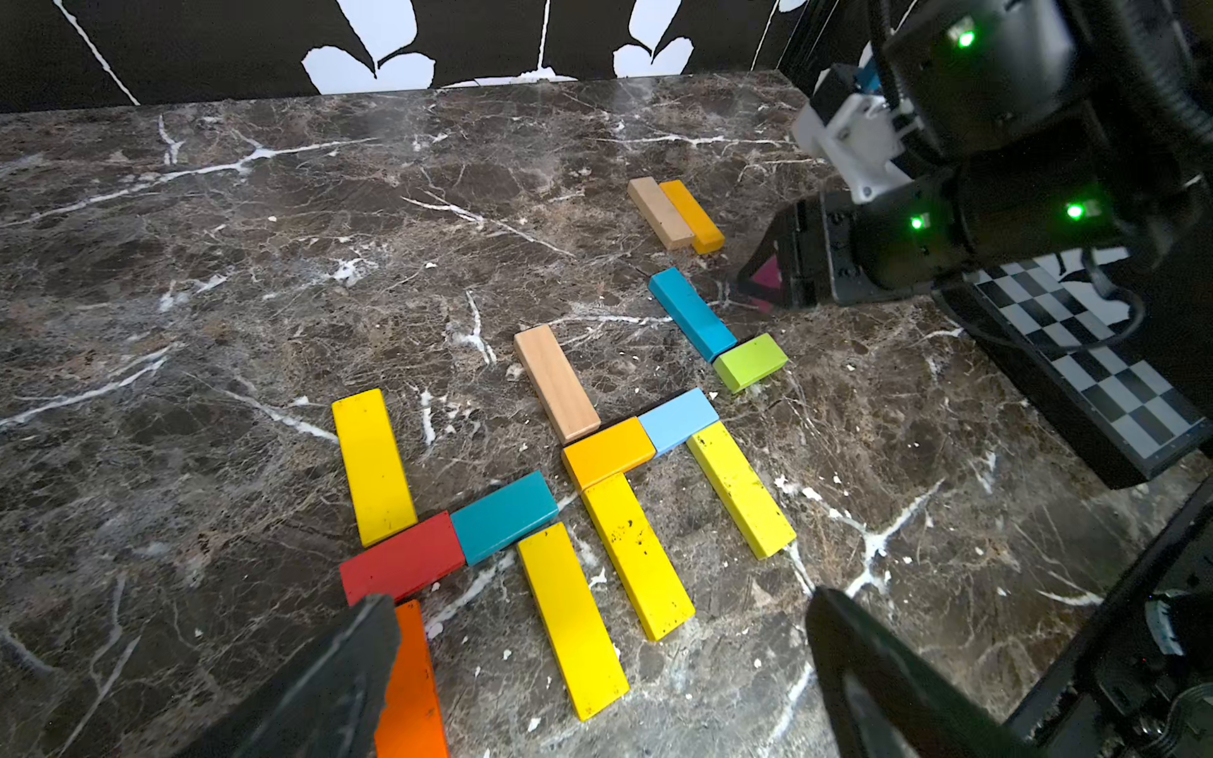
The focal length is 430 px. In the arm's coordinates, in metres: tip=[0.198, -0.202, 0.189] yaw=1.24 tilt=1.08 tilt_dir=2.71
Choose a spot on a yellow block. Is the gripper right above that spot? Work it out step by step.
Yellow block: pixel (587, 659)
Spot straight below the gripper: (534, 651)
Error right in the picture: about 0.028 m
Error up in the picture: about -0.003 m
Picture right, in the arm's axes = (cos(yaw), sin(yaw)) = (cos(1.24), sin(1.24)) = (0.325, 0.946)
Picture up, in the arm's axes = (-sin(yaw), cos(yaw)) = (-0.946, 0.325)
Move = error right * picture right + error up * picture up = 0.028 * (0.325, 0.946) + (-0.003) * (-0.946, 0.325) = (0.012, 0.026) m
New position = tip + move = (0.198, -0.202) + (0.012, 0.026) = (0.210, -0.176) m
Length of the move = sqrt(0.012^2 + 0.026^2) = 0.029 m
Lined up (within 0.02 m)? 0.029 >= 0.02, so no
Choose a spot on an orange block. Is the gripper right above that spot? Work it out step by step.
Orange block: pixel (410, 733)
Spot straight below the gripper: (534, 651)
Error right in the picture: about -0.057 m
Error up in the picture: about -0.031 m
Picture right, in the arm's axes = (cos(yaw), sin(yaw)) = (cos(1.24), sin(1.24)) = (0.325, 0.946)
Picture up, in the arm's axes = (-sin(yaw), cos(yaw)) = (-0.946, 0.325)
Move = error right * picture right + error up * picture up = -0.057 * (0.325, 0.946) + (-0.031) * (-0.946, 0.325) = (0.011, -0.064) m
New position = tip + move = (0.198, -0.202) + (0.011, -0.064) = (0.209, -0.266) m
Length of the move = sqrt(0.011^2 + (-0.064)^2) = 0.065 m
Lined up (within 0.02 m)? 0.065 >= 0.02, so no
